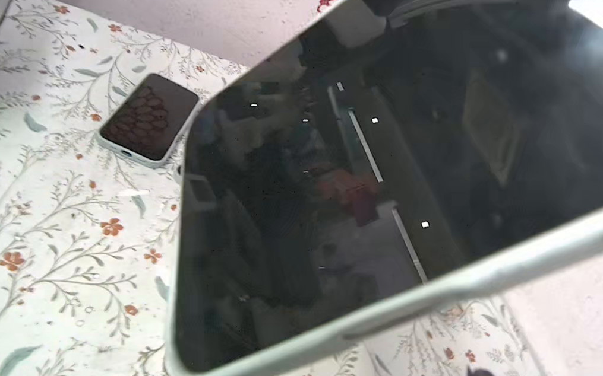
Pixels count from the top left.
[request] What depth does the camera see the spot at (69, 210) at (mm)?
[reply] 399 millimeters.
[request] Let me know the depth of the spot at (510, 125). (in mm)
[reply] 60 millimeters.
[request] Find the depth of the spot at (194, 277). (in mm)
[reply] 94 millimeters.
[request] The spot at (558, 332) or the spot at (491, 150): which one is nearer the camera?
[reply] The spot at (491, 150).
